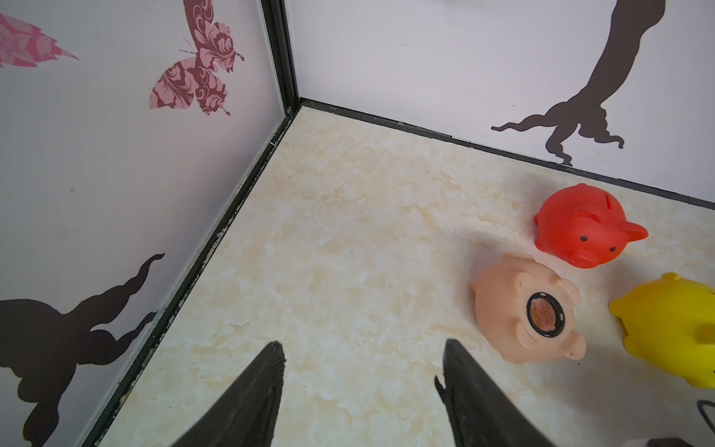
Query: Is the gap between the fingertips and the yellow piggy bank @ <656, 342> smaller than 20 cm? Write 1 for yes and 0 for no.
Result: 0
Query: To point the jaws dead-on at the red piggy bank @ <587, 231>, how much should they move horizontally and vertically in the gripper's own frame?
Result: right by 31.5 cm / down by 8.9 cm
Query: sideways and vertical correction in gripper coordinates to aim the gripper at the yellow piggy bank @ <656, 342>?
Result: right by 37.6 cm / down by 19.1 cm
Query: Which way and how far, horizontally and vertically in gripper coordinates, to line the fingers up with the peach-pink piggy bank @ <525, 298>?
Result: right by 18.6 cm / down by 11.9 cm
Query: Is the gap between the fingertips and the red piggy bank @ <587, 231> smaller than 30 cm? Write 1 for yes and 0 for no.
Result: 0
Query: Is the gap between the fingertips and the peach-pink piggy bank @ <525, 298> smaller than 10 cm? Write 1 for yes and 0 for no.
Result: 0
